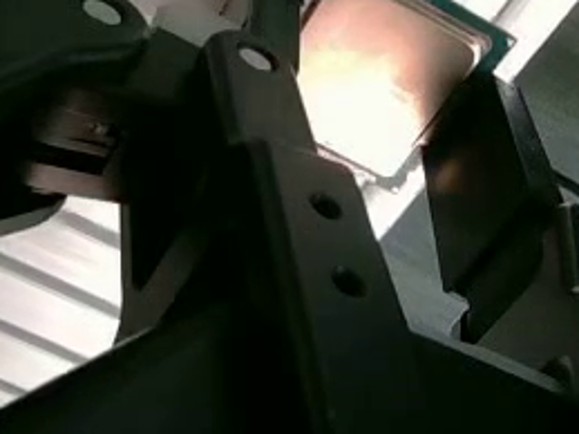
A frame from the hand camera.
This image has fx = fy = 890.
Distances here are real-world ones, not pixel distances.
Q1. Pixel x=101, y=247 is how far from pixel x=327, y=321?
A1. Roughly 35.0 cm

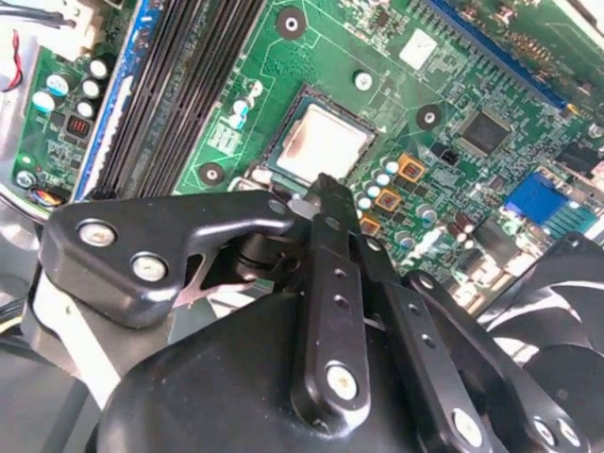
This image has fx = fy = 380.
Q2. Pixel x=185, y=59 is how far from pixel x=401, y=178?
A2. Roughly 11.4 cm

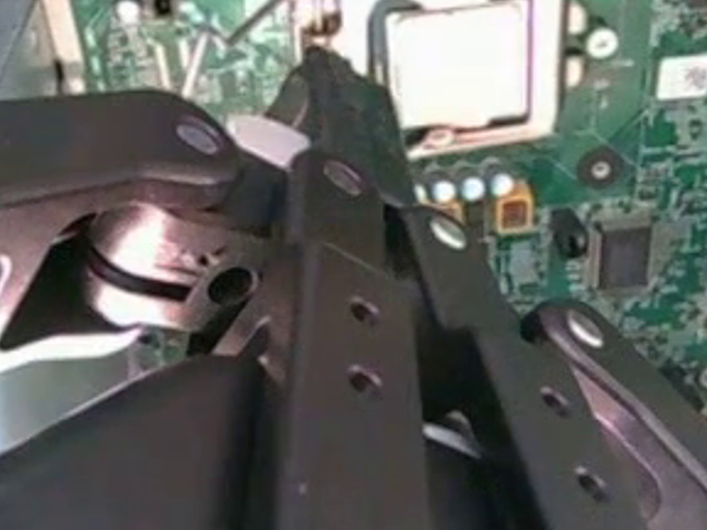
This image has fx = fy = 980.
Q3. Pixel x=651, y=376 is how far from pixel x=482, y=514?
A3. Roughly 4.3 cm

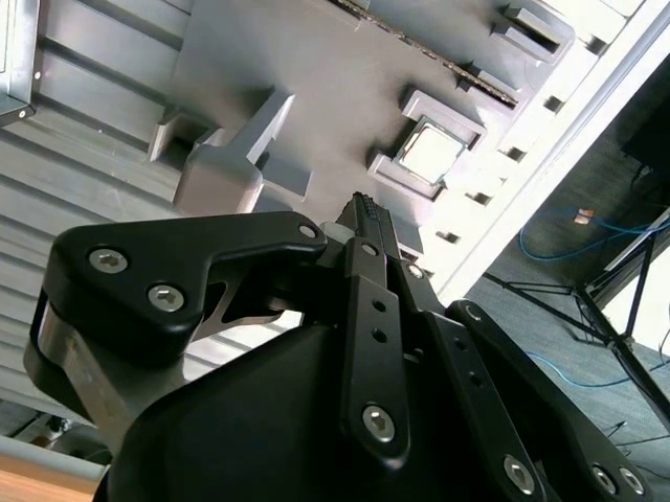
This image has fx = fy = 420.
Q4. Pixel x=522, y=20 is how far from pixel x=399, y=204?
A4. Roughly 14.0 cm

